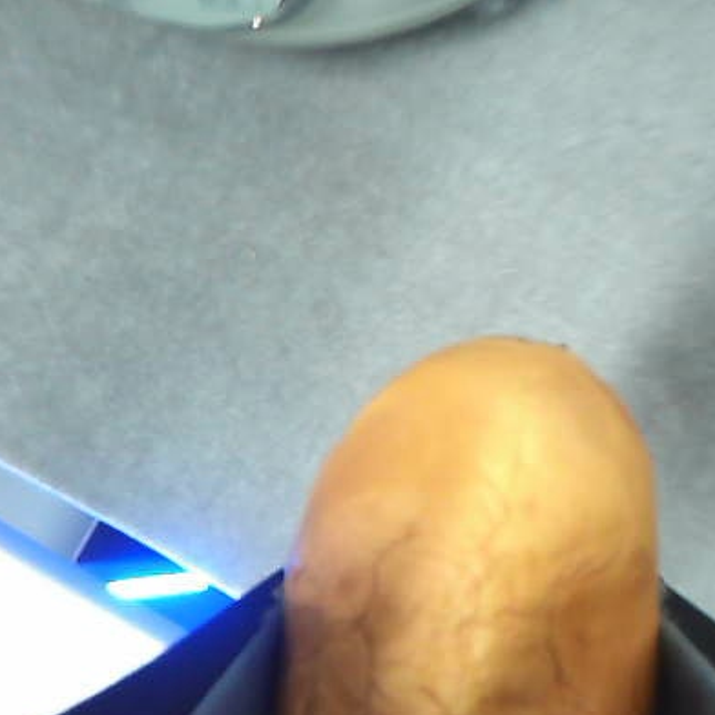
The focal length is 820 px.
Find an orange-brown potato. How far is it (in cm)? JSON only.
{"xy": [473, 580], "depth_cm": 9.9}
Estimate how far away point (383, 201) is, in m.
0.288
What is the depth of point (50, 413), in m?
0.293
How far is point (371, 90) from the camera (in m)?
0.289
